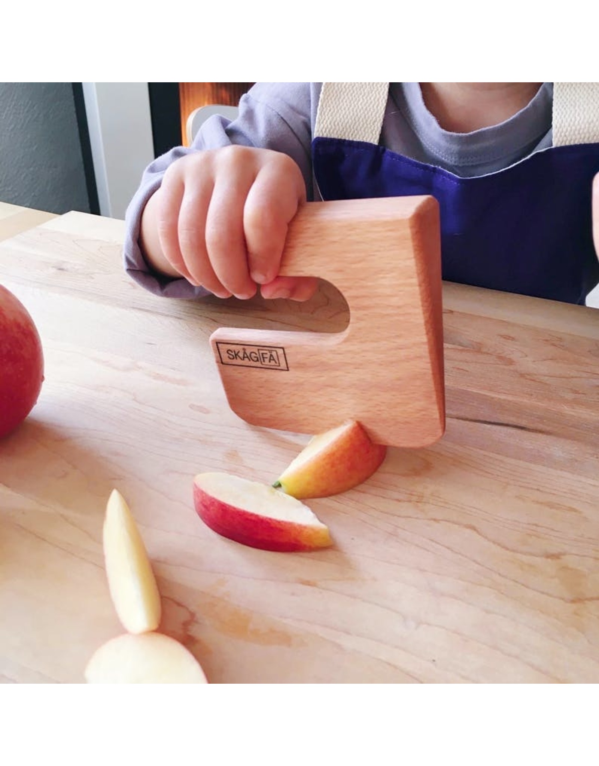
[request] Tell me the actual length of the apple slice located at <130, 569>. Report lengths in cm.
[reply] About 6.3 cm.
